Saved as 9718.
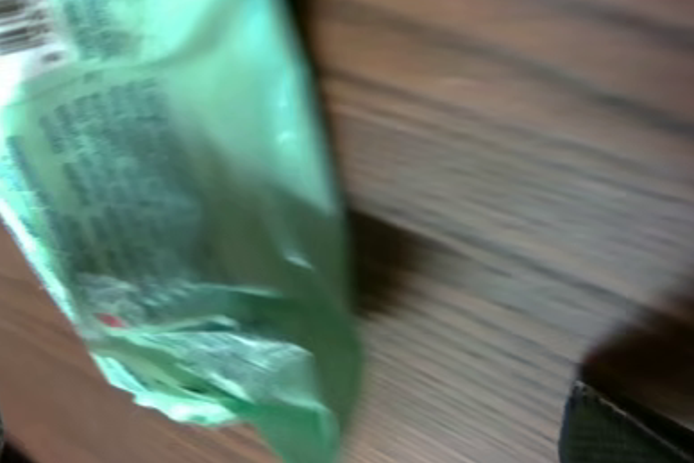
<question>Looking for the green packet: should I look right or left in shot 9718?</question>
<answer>left</answer>
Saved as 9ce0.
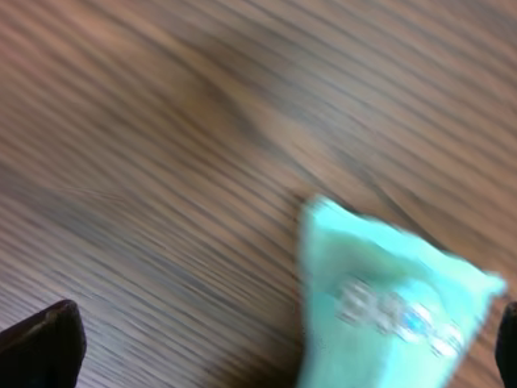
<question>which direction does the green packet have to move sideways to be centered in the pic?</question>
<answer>left</answer>
